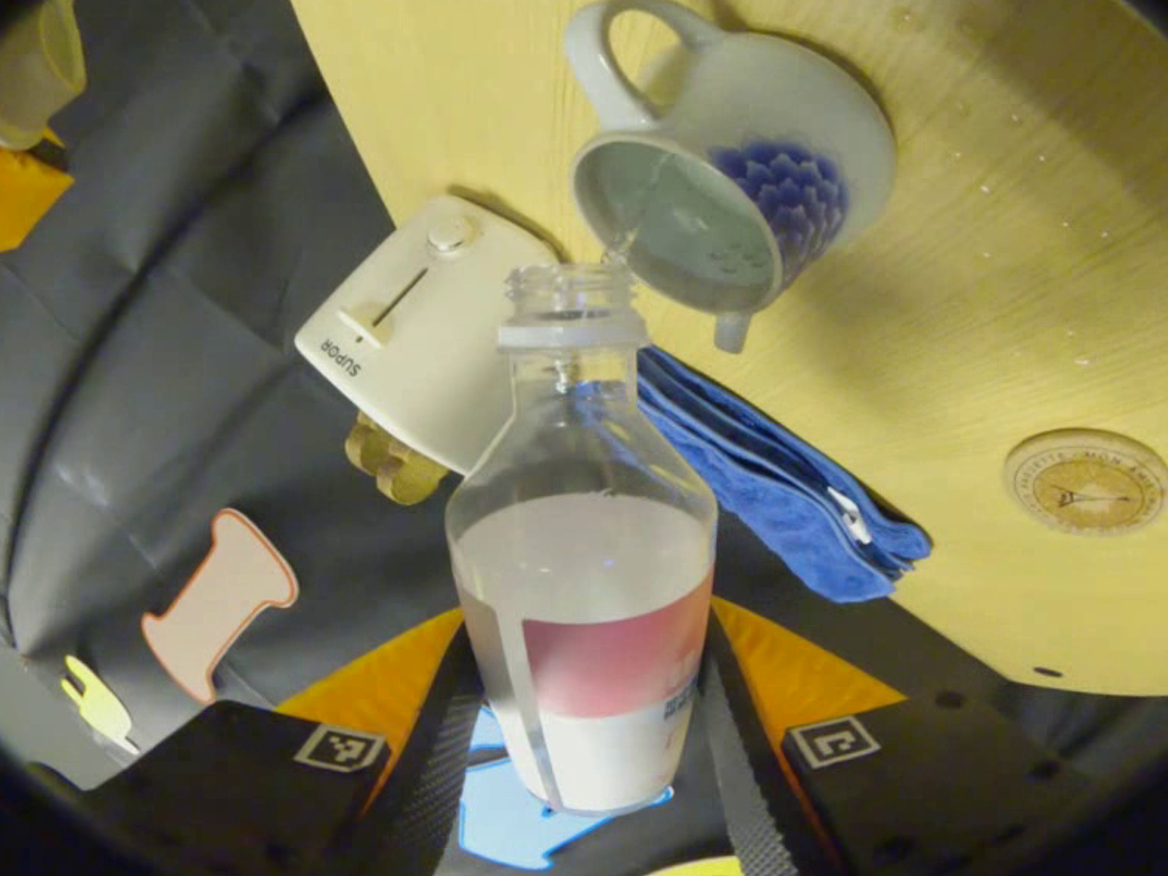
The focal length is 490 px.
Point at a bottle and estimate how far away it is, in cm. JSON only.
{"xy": [579, 515], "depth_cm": 9.0}
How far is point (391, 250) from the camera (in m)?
0.294
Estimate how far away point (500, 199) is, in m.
0.299
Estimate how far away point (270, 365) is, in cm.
46.9
